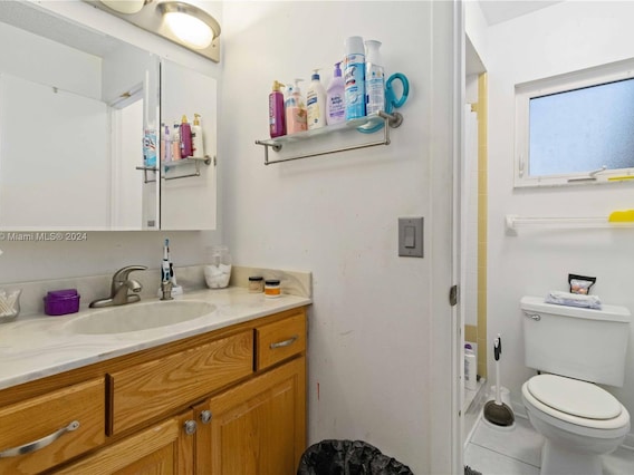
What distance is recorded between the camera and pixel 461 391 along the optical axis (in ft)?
3.49

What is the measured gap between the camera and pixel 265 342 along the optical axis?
1077mm

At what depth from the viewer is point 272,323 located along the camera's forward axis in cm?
111

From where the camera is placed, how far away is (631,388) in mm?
1828

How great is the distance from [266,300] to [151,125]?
82cm

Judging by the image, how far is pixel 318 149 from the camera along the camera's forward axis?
1273 millimetres

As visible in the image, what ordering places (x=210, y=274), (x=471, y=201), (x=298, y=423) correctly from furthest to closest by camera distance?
(x=471, y=201), (x=210, y=274), (x=298, y=423)

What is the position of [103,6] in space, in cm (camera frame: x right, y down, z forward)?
(-77, -83, 116)

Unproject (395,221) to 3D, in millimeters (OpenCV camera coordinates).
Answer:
(253, -52, 1104)

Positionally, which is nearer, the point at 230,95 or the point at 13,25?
the point at 13,25

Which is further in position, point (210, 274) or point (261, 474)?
point (210, 274)

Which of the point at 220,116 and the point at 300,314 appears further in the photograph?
the point at 220,116

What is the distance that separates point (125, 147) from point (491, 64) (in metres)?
2.23

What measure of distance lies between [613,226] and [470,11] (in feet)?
4.52

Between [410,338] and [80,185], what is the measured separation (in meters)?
1.22

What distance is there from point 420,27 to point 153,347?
119 cm

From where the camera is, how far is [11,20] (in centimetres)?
97

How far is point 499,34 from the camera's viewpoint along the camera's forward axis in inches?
85.5

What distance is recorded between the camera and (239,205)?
1539mm

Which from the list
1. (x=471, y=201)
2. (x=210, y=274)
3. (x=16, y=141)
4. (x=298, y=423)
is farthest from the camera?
(x=471, y=201)

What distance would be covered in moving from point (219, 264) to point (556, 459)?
173cm

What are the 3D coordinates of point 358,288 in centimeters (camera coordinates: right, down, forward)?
(14, 18, 118)

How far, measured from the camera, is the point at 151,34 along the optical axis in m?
1.32
